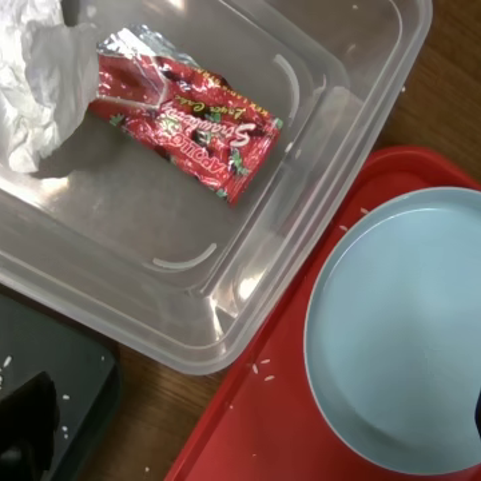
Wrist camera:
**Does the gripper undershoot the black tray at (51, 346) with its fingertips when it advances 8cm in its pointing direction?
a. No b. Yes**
b

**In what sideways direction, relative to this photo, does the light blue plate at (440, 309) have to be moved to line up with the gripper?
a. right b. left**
b

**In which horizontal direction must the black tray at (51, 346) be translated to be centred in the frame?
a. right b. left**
a

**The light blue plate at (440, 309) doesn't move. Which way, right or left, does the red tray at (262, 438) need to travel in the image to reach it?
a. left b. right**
b

